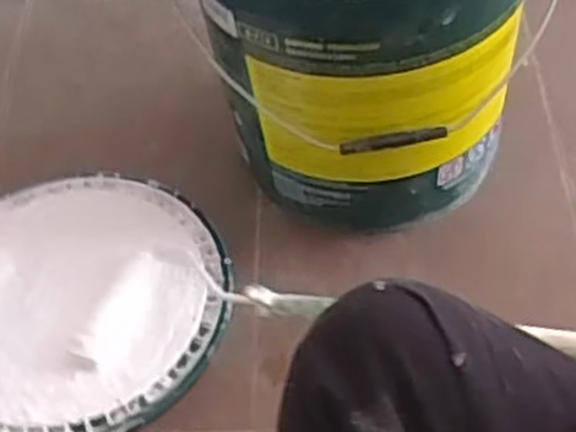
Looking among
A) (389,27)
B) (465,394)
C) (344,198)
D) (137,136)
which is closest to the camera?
(465,394)

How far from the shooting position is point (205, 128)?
107.1 cm

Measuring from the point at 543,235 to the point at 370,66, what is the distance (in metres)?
0.295

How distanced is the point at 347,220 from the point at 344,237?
0.067ft

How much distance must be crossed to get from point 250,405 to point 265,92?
0.267m

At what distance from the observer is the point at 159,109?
3.500 ft

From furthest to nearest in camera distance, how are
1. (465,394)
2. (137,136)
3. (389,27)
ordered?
(137,136) > (389,27) > (465,394)

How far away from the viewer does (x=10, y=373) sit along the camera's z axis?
804 millimetres

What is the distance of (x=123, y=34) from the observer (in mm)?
1200

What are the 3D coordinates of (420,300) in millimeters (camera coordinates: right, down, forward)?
(76, 48, 506)

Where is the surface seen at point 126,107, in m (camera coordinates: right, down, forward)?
(-0.190, -0.128, 1.070)

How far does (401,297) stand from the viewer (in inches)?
20.01

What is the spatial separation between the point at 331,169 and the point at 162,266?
187 millimetres

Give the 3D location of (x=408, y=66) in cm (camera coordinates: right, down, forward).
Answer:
(9.5, -11.7, 71.0)

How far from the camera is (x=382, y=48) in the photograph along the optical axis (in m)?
0.687

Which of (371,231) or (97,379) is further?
(371,231)

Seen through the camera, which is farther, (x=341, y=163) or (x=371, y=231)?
(x=371, y=231)

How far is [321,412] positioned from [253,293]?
29.5 cm

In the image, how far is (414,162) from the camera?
0.799 m

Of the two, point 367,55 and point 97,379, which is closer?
point 367,55

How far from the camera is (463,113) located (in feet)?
2.526

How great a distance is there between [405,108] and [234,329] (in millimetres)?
245

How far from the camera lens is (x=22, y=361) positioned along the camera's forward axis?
0.811 metres
